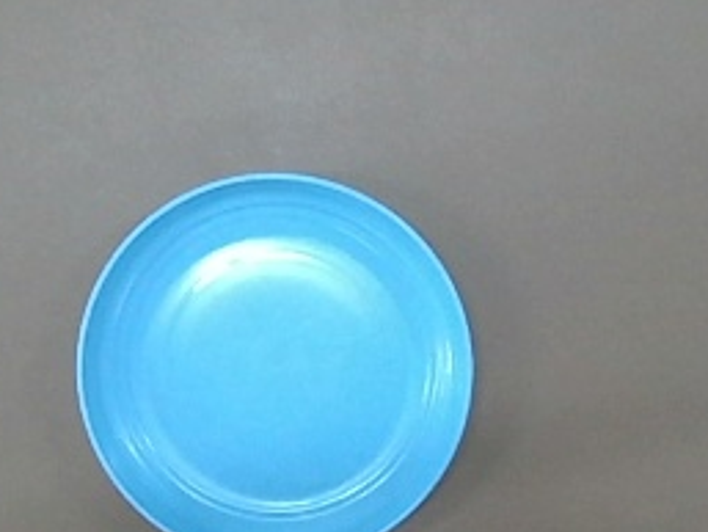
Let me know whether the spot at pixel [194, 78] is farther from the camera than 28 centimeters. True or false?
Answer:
True.
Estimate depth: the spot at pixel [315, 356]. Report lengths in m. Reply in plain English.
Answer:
In this image, the depth of the spot at pixel [315, 356] is roughly 0.547 meters.
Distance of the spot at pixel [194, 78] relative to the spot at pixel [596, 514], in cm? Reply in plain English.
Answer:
The spot at pixel [596, 514] and the spot at pixel [194, 78] sit about 30.8 centimeters from each other.
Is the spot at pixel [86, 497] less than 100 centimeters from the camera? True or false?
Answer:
True.
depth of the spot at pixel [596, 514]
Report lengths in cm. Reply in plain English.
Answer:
The depth of the spot at pixel [596, 514] is 56.0 centimeters.
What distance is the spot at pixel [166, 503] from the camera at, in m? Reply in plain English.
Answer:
The z-distance from the camera to the spot at pixel [166, 503] is 0.537 meters.
